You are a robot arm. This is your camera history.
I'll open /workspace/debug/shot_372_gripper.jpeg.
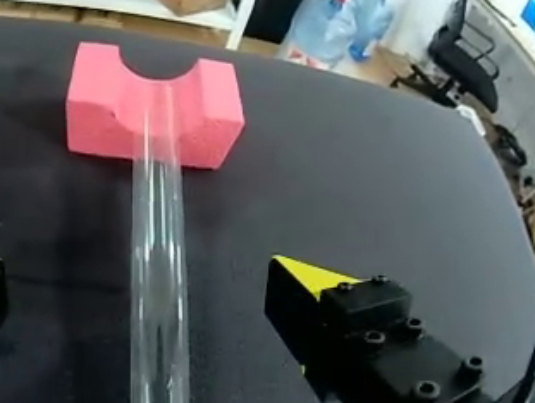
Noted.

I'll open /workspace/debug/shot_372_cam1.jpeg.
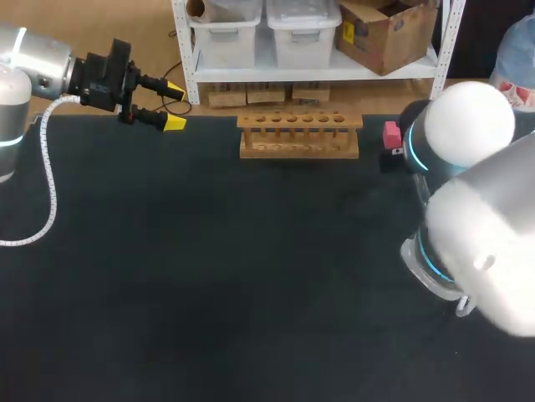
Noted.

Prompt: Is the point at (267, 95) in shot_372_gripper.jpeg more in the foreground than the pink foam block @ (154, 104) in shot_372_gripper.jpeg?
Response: no

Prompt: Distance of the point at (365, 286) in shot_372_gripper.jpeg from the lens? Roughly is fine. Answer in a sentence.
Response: Measured from the camera, the point at (365, 286) in shot_372_gripper.jpeg is 90mm away.

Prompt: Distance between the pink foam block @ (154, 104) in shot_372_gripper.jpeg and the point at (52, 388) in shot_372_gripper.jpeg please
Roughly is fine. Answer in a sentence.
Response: The estimated distance from the point at (52, 388) in shot_372_gripper.jpeg to the pink foam block @ (154, 104) in shot_372_gripper.jpeg is 135mm.

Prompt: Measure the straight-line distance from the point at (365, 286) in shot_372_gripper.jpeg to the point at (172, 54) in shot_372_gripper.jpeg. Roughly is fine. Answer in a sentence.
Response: Taking depth into account, the point at (365, 286) in shot_372_gripper.jpeg and the point at (172, 54) in shot_372_gripper.jpeg are 205mm apart.

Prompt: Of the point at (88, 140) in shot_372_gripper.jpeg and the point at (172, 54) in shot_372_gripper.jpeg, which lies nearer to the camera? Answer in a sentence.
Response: Of the point at (172, 54) in shot_372_gripper.jpeg and the point at (88, 140) in shot_372_gripper.jpeg, the one nearer the lens is the point at (88, 140) in shot_372_gripper.jpeg.

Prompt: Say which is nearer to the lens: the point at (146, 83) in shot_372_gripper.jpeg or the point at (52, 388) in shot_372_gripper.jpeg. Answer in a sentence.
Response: The point at (146, 83) in shot_372_gripper.jpeg and the point at (52, 388) in shot_372_gripper.jpeg differ in depth, and the closer of them is the point at (52, 388) in shot_372_gripper.jpeg.

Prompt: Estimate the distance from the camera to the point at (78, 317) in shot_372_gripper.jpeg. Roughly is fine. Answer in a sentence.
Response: The distance between the lens and the point at (78, 317) in shot_372_gripper.jpeg is 125mm.

